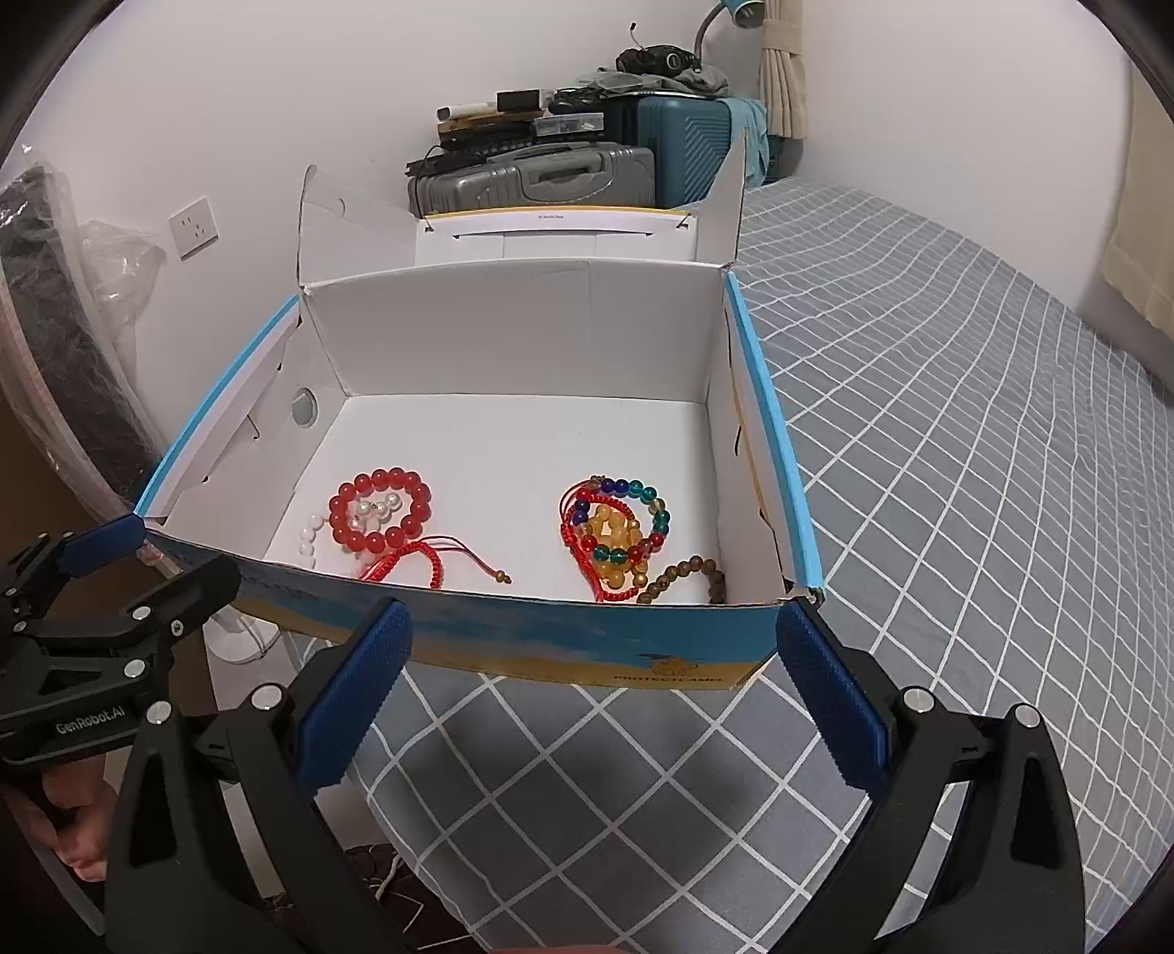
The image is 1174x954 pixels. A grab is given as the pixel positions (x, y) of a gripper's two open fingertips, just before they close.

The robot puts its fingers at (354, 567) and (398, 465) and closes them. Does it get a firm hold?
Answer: Yes

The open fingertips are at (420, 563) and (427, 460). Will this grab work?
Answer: No

